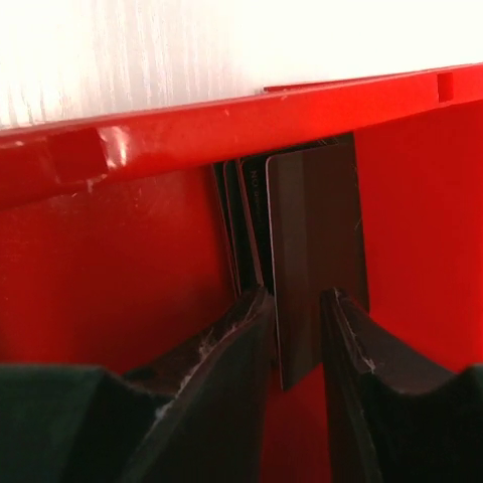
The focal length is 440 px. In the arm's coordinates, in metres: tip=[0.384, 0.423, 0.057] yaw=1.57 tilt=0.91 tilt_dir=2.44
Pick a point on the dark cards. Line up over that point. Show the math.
Dark cards: at (313, 242)
Spot straight below the gripper: (280, 286)
Gap right in the image ~ 0.017 m
Gap up in the image ~ 0.013 m
Image right, in the arm's axes = (cos(yaw), sin(yaw)) = (cos(1.57), sin(1.57)) = (0.001, 1.000)
Image up, in the arm's axes = (-sin(yaw), cos(yaw)) = (-1.000, 0.001)
Move = gap right * image right + gap up * image up = 0.017 * (0.001, 1.000) + 0.013 * (-1.000, 0.001) = (-0.013, 0.017) m
New position = tip + move = (0.384, 0.423) + (-0.013, 0.017) = (0.371, 0.440) m
Length of the move = sqrt((-0.013)**2 + 0.017**2) = 0.021 m
Lined up already (within 0.02 m)? 0.021 >= 0.02, so no
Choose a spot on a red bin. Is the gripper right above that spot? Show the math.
Red bin: at (131, 140)
Spot straight below the gripper: (280, 286)
Gap right in the image ~ -0.065 m
Gap up in the image ~ 0.051 m
Image right, in the arm's axes = (cos(yaw), sin(yaw)) = (cos(1.57), sin(1.57)) = (0.001, 1.000)
Image up, in the arm's axes = (-sin(yaw), cos(yaw)) = (-1.000, 0.001)
Move = gap right * image right + gap up * image up = -0.065 * (0.001, 1.000) + 0.051 * (-1.000, 0.001) = (-0.051, -0.065) m
New position = tip + move = (0.384, 0.423) + (-0.051, -0.065) = (0.333, 0.358) m
Length of the move = sqrt((-0.051)**2 + (-0.065)**2) = 0.083 m
Lined up (within 0.02 m)? 0.083 >= 0.02, so no
